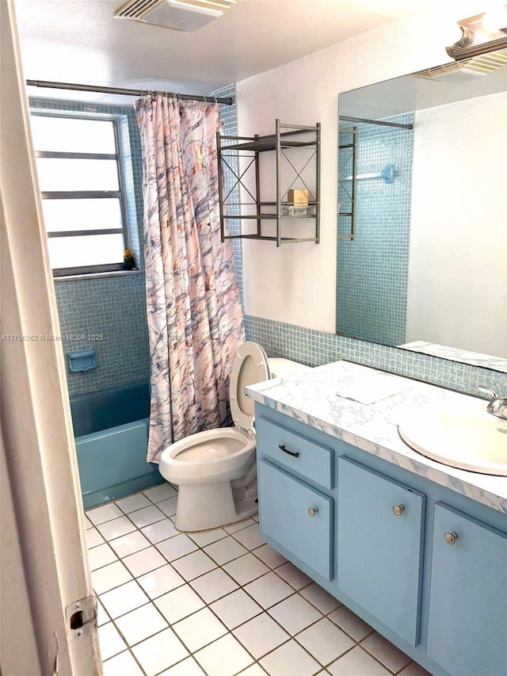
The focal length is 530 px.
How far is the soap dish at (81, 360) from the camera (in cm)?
356.4
